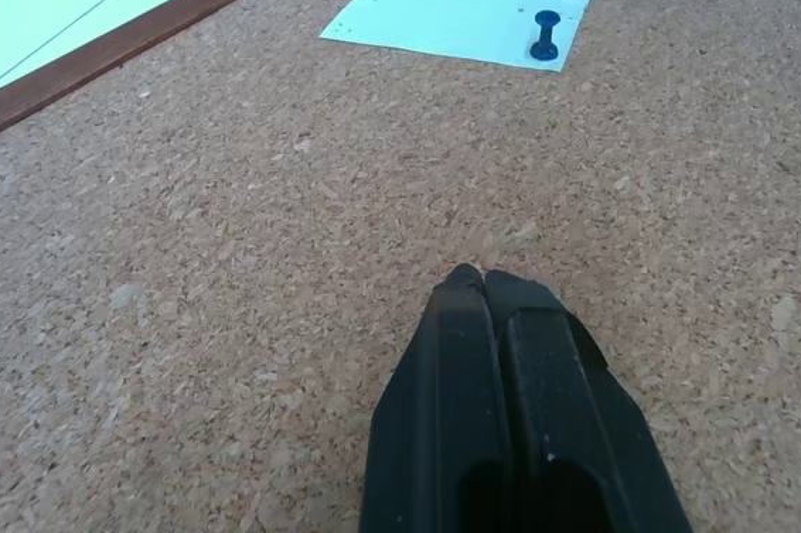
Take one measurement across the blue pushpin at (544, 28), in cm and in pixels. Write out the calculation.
True span ≈ 1.3 cm
Endpoints: (543, 60), (545, 10)
Span in pixels = √((545 − 543)² + (60 − 10)²) = 50 px
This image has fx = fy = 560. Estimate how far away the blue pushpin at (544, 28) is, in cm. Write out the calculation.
Distance = focal length × true span / span in pixels = 560 × 1.3 / 50 = 14.6 cm
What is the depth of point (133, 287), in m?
0.116
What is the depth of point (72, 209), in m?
0.133
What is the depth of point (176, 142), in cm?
14.6
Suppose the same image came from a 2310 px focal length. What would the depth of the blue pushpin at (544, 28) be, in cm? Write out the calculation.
Distance = focal length × true span / span in pixels = 2310 × 1.3 / 50 = 60.1 cm
